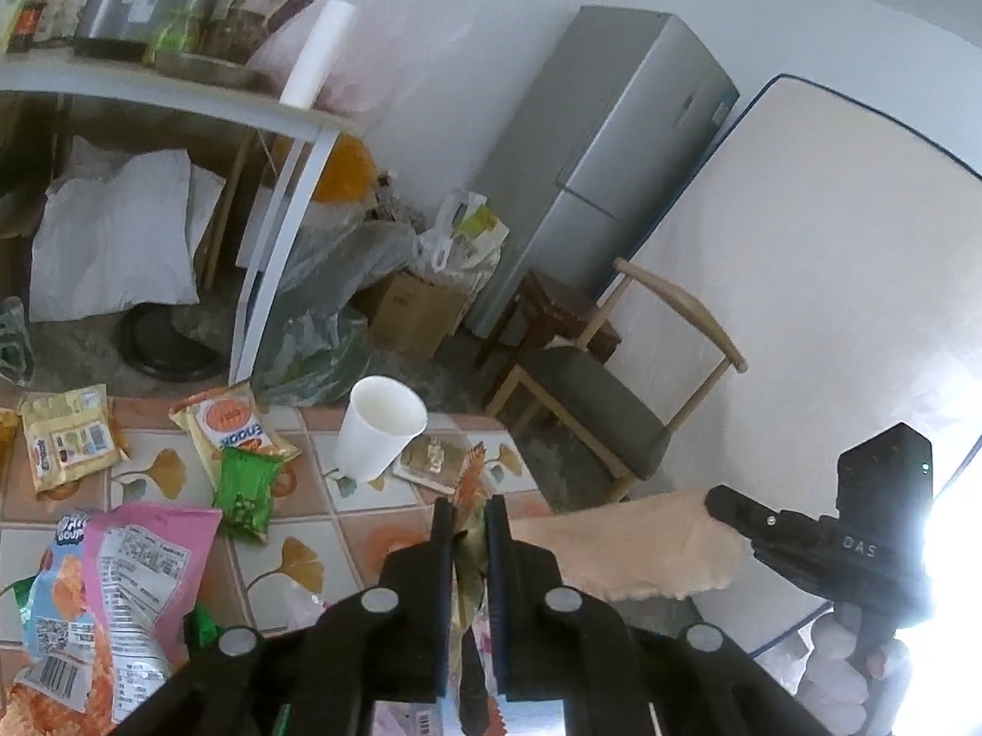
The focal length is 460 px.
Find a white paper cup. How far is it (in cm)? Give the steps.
Location: (385, 411)
Endpoints: (335, 462), (408, 388)
Size in the image = sqrt((408 - 335)^2 + (462 - 388)^2) = 104 px
Actual size: about 10.0 cm
Depth = focal length * actual size / size in the image = 460 * 10.0 / 104 = 44.2 cm
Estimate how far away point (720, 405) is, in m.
1.30
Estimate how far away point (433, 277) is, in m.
1.45
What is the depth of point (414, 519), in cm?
42.8
